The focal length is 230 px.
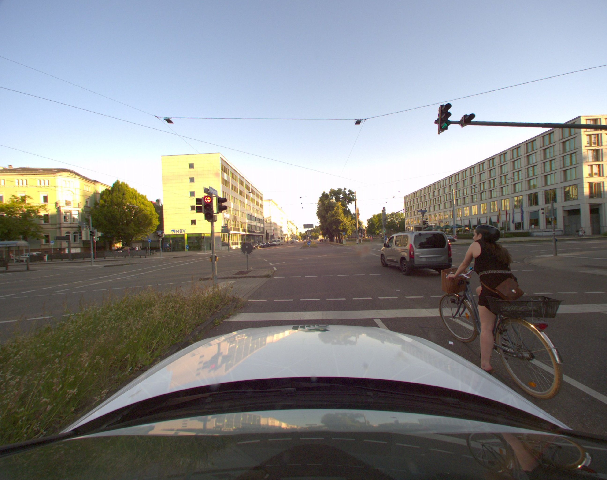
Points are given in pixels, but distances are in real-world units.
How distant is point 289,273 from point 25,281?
15.9 meters

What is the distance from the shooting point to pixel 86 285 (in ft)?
36.3

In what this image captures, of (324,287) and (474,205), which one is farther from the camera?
(474,205)

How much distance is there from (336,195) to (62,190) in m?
60.9

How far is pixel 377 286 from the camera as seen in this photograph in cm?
734

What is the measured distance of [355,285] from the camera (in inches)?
304

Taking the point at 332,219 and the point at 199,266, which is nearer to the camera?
the point at 199,266

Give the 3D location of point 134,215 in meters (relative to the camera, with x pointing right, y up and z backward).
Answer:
(-37.58, 4.86, -49.23)

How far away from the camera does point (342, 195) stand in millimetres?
65919

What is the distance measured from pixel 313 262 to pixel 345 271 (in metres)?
4.65

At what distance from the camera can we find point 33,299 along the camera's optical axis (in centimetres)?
818

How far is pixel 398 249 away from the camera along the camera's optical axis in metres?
10.2

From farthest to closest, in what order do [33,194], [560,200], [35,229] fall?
[560,200]
[33,194]
[35,229]

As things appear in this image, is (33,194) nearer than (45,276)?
No

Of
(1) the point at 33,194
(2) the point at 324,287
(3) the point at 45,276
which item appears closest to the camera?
(2) the point at 324,287

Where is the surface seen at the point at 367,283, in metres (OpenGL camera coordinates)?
(2.07, -1.55, -7.89)

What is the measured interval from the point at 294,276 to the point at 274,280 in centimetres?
116

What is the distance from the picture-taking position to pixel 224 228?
153 ft

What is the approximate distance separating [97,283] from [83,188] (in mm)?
53376

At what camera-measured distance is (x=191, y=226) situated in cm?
5353

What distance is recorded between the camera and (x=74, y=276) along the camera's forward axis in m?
14.4

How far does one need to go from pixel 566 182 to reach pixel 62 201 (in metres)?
102

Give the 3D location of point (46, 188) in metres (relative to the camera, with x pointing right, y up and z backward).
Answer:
(-50.18, 9.53, -43.71)
